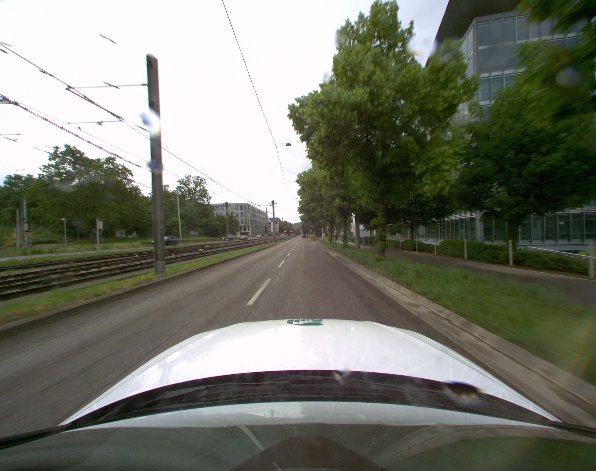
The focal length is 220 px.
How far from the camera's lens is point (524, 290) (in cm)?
484

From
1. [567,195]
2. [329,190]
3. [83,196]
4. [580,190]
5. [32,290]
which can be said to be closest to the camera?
[32,290]

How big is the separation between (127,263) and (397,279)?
51.0 ft

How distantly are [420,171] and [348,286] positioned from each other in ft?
16.0

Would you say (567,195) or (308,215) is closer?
(567,195)

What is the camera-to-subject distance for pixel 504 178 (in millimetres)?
9463

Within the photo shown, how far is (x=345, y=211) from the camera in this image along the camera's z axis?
2049cm

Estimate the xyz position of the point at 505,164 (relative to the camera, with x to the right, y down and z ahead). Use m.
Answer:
(8.87, -3.02, 9.71)

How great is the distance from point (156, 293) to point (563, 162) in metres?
14.8

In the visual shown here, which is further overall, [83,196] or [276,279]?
[83,196]

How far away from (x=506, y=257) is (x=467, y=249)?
97.6 inches

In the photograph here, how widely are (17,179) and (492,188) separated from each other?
93.6m

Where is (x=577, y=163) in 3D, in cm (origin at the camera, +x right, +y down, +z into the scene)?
(1081, -272, 874)

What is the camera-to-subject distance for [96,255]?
19587 millimetres

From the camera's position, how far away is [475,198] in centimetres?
1158

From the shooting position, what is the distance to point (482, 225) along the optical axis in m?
28.9

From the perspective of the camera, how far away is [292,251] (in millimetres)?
20355

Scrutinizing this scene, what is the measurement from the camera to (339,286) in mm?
6626

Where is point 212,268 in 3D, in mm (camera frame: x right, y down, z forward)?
(-4239, 1617, 10570)

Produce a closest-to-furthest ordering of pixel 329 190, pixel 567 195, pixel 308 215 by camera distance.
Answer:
pixel 567 195
pixel 329 190
pixel 308 215

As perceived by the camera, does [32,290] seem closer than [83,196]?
Yes

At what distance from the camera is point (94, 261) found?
620 inches

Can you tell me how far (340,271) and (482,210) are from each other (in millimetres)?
10014
